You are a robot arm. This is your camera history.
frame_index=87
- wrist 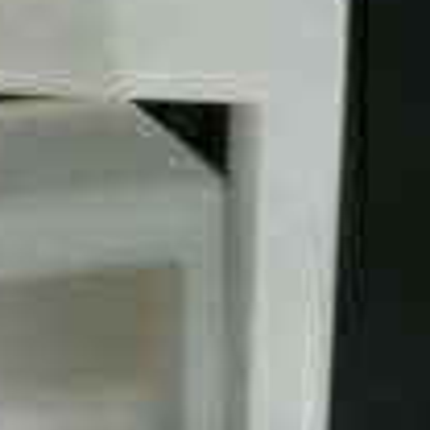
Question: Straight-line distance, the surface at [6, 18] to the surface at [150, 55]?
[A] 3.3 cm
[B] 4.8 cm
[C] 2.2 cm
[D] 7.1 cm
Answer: [A] 3.3 cm

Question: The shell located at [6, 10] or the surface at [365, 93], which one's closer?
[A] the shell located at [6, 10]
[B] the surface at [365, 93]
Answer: [A] the shell located at [6, 10]

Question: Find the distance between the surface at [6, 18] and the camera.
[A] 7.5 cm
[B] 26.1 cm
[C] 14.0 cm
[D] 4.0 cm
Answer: [C] 14.0 cm

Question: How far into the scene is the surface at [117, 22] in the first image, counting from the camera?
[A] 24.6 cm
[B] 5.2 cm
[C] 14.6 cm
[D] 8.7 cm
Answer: [C] 14.6 cm

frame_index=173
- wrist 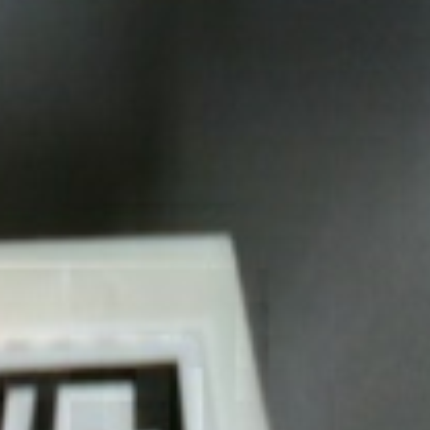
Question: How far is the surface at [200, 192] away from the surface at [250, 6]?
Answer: 2.0 cm.

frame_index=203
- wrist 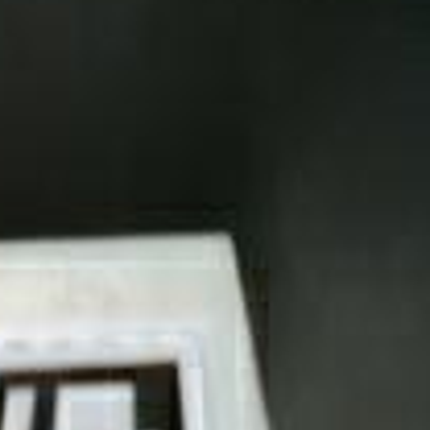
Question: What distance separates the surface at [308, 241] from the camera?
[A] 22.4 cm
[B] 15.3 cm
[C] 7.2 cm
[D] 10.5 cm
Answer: [D] 10.5 cm

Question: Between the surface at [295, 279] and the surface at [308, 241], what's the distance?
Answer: 0.4 cm.

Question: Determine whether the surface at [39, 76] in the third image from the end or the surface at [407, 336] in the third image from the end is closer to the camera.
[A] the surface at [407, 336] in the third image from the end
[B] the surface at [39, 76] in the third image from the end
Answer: [B] the surface at [39, 76] in the third image from the end

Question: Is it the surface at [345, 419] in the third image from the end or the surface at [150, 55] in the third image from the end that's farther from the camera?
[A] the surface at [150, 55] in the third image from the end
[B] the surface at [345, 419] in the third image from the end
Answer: [B] the surface at [345, 419] in the third image from the end

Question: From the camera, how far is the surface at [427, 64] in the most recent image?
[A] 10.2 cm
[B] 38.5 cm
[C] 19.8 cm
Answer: [A] 10.2 cm

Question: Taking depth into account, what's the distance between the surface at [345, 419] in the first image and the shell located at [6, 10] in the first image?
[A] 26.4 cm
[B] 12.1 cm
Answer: [B] 12.1 cm

